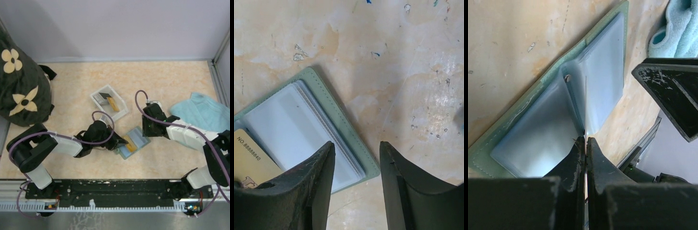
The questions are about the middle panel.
Answer this for the image: the card holder seen at (298, 120) closer to the camera than the table seen at (400, 57)?
No.
Can you tell me which is farther away, the point at (259, 125) or the point at (413, 73)?
The point at (259, 125).
distance camera the point at (349, 197)
Measure in mm. No need to be exact. Don't use digits.
One hundred ninety-two millimetres.
does the point at (361, 178) sit closer to the lens than the point at (415, 23) does
No.
Distance of the point at (419, 30) from the lens, in mm? No need to be exact. Don't use digits.
One hundred thirty-five millimetres.
The point at (332, 108): more than 400 millimetres from the lens or not?
No.
